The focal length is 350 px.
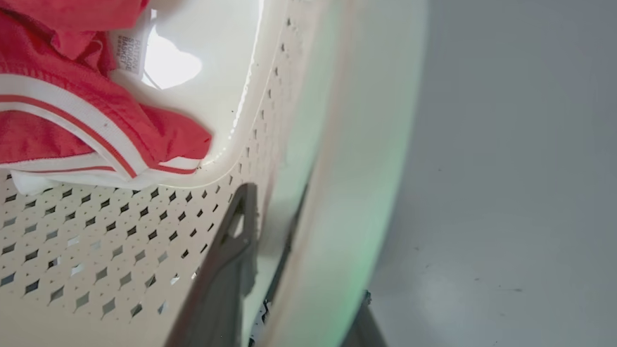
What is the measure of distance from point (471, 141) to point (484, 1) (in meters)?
0.162

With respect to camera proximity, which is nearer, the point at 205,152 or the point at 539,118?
the point at 205,152

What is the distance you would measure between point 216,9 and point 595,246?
598 mm

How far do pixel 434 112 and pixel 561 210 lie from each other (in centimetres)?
23.1

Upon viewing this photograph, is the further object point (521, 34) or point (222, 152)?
point (521, 34)

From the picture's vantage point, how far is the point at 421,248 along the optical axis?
0.533m

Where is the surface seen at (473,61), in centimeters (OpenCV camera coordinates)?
(18.9, -13.0, 42.4)

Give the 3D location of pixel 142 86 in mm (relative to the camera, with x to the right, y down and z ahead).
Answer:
(-112, -58, 223)

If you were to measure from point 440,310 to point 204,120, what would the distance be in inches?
20.34

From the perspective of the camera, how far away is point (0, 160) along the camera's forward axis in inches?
6.79

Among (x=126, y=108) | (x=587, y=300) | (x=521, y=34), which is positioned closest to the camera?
(x=126, y=108)

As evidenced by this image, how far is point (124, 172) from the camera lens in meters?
0.214

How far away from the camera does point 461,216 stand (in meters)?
0.509

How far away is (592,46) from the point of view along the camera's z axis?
418 mm

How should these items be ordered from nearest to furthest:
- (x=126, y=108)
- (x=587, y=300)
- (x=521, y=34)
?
(x=126, y=108)
(x=521, y=34)
(x=587, y=300)

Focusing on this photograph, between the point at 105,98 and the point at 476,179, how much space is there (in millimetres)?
451

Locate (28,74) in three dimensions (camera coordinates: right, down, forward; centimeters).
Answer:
(-14.5, -5.1, 16.4)

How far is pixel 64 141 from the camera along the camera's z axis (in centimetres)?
19.1

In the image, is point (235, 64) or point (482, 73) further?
point (482, 73)

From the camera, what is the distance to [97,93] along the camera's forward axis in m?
0.188

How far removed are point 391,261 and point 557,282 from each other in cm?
25.0

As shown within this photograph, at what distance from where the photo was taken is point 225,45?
220 mm

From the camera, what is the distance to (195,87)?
231mm
